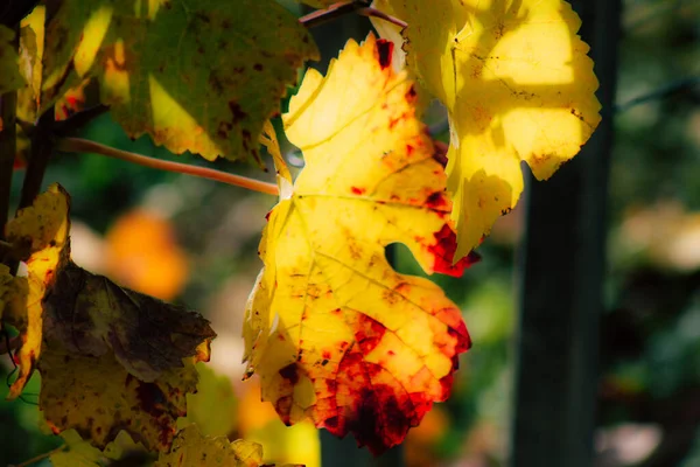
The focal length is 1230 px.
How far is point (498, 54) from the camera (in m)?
0.35
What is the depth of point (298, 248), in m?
0.37
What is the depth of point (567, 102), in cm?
34.3
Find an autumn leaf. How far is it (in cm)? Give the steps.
Position in the image: (342, 263)
Opposite edges: (359, 441), (370, 35)
Span in pixels = √((370 − 359)² + (441 − 35)²) = 406 px
Real span ≈ 11.9 cm
Distance from the camera = focal length × real span ÷ span in pixels = 1230 × 11.9 ÷ 406 = 36.1 cm
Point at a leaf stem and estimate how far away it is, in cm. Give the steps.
Position in the image: (163, 164)
Opposite edges: (58, 140), (278, 189)
Span in pixels = √((278 − 58)² + (189 − 140)²) = 225 px
Real span ≈ 6.7 cm
Distance from the camera = focal length × real span ÷ span in pixels = 1230 × 6.7 ÷ 225 = 36.6 cm
